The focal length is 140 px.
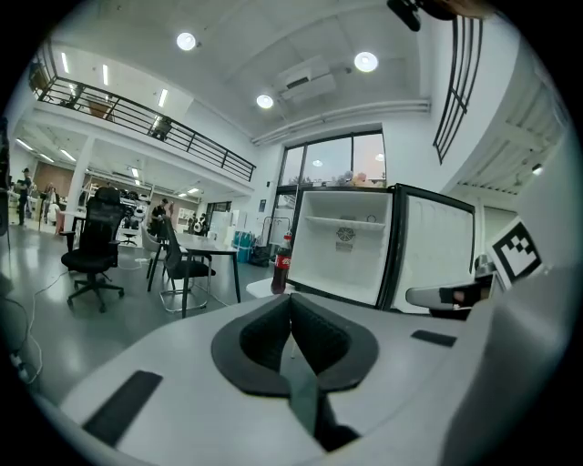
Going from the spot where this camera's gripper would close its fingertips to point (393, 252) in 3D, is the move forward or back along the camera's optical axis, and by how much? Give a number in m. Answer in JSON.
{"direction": "forward", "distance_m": 0.276}

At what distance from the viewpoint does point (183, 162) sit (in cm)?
307.1

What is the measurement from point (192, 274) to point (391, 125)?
529.4 cm

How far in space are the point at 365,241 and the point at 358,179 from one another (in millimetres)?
313

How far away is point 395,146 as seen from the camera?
2.677 m

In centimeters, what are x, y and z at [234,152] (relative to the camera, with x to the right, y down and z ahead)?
(-203.6, -281.1, 449.5)

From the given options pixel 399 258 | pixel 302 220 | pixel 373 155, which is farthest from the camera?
pixel 373 155

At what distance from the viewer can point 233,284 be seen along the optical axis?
2.235m

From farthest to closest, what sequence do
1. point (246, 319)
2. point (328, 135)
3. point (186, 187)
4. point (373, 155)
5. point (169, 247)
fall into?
point (186, 187) → point (328, 135) → point (373, 155) → point (169, 247) → point (246, 319)

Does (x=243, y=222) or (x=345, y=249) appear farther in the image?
(x=243, y=222)

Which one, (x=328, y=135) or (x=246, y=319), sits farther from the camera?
(x=328, y=135)

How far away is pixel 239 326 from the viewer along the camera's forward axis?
0.199ft

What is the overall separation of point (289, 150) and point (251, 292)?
554.4 centimetres

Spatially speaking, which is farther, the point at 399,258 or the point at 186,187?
the point at 186,187

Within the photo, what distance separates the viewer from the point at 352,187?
535mm

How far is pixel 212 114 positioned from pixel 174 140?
1735 mm

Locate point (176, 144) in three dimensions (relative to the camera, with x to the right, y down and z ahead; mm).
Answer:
(-3272, -2437, 2909)

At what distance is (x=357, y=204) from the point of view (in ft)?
1.956

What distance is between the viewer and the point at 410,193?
0.386 meters

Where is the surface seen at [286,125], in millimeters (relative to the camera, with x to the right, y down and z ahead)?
(-118, -3595, 4112)

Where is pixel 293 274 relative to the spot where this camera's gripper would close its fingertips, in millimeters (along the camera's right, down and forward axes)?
(10, 164, 522)

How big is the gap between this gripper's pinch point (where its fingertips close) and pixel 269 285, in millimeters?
548

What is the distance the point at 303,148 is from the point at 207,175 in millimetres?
3417

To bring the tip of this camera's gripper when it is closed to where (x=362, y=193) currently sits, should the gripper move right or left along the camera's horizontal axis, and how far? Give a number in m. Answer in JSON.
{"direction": "right", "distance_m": 0.283}

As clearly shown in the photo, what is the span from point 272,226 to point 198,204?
348.5cm

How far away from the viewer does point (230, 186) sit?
4.399 metres

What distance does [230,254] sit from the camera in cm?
147.7
